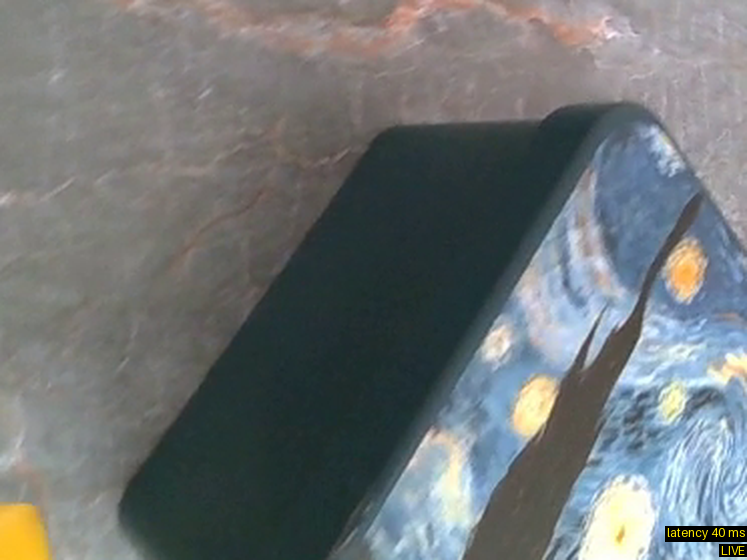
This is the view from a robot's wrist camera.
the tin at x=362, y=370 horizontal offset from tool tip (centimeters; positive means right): -0.7
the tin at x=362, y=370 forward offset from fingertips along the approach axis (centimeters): 5.1
